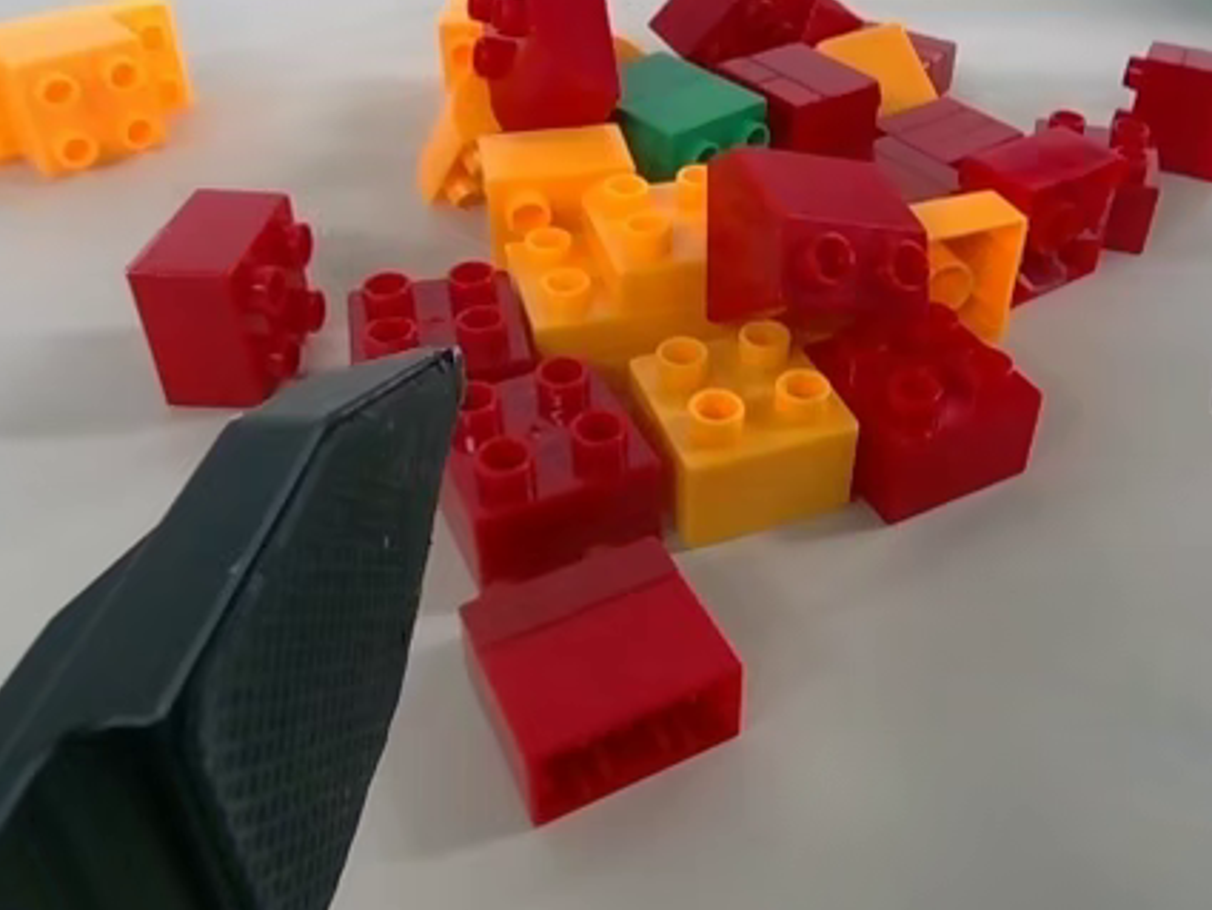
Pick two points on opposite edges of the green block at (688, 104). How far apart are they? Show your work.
Real span ≈ 3.0 cm
Endpoints: (622, 129), (740, 86)
Span in the image = √((740 - 622)² + (129 - 86)²) = 126 px
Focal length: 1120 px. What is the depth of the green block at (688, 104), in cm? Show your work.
Distance from the camera = focal length · real span / span in the image = 1120 · 3.0 / 126 = 26.7 cm
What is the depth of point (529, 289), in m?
0.212
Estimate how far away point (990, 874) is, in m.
0.145
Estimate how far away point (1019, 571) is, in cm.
19.8
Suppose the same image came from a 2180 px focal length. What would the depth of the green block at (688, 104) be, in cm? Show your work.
Distance from the camera = focal length · real span / span in the image = 2180 · 3.0 / 126 = 51.9 cm
